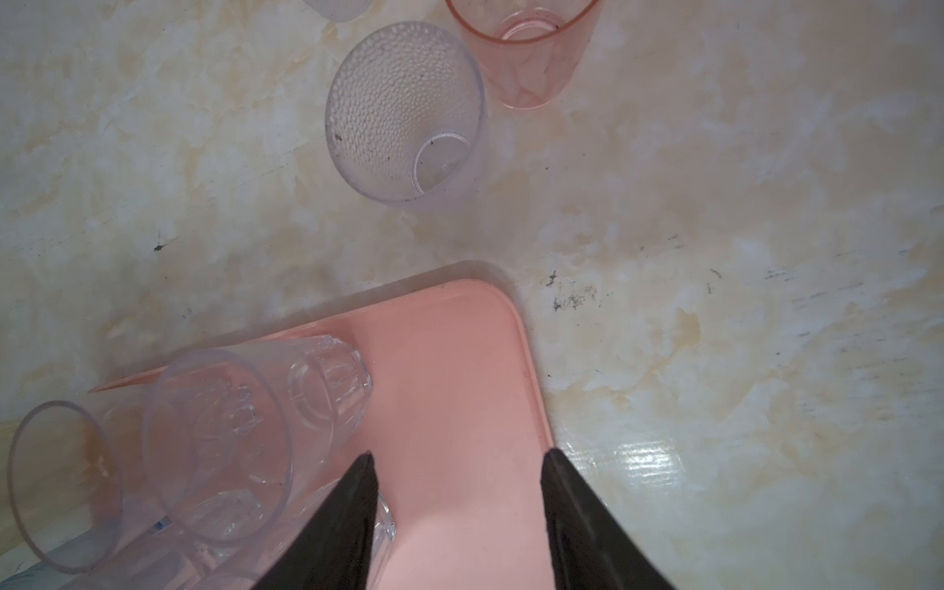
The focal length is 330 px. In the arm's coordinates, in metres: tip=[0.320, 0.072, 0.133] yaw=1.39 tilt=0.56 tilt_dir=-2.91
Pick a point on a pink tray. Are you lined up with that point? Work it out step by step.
Pink tray: at (454, 428)
Going straight down, the gripper lands at: (500, 372)
Gap right in the picture: about -0.031 m
Gap up in the picture: about -0.036 m
Picture right, in the arm's axes = (cos(yaw), sin(yaw)) = (cos(1.39), sin(1.39)) = (0.180, 0.984)
Picture up, in the arm's axes = (-sin(yaw), cos(yaw)) = (-0.984, 0.180)
Move = gap right * picture right + gap up * picture up = -0.031 * (0.180, 0.984) + (-0.036) * (-0.984, 0.180) = (0.030, -0.037) m
Target = tip + move = (0.320, 0.072) + (0.030, -0.037) = (0.350, 0.035) m
Distance to move = sqrt(0.030^2 + (-0.037)^2) = 0.048 m
Lined up (within 0.02 m)? 0.048 >= 0.02, so no
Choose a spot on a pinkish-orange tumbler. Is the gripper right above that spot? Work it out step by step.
Pinkish-orange tumbler: at (529, 52)
Going straight down, the gripper lands at: (500, 372)
Gap right in the picture: about 0.022 m
Gap up in the picture: about 0.140 m
Picture right, in the arm's axes = (cos(yaw), sin(yaw)) = (cos(1.39), sin(1.39)) = (0.180, 0.984)
Picture up, in the arm's axes = (-sin(yaw), cos(yaw)) = (-0.984, 0.180)
Move = gap right * picture right + gap up * picture up = 0.022 * (0.180, 0.984) + 0.140 * (-0.984, 0.180) = (-0.134, 0.047) m
Target = tip + move = (0.320, 0.072) + (-0.134, 0.047) = (0.186, 0.119) m
Distance to move = sqrt((-0.134)^2 + 0.047^2) = 0.142 m
Lined up (within 0.02 m)? 0.142 >= 0.02, so no
